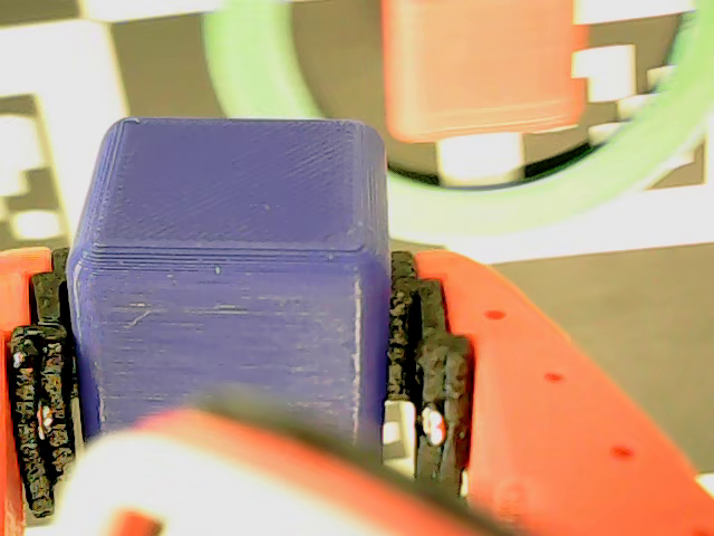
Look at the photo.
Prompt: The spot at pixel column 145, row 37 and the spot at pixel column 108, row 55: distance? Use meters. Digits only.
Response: 0.010

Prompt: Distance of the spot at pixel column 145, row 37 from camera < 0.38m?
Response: yes

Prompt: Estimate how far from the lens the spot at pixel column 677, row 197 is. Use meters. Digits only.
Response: 0.179

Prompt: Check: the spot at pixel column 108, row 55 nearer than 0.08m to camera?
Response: no

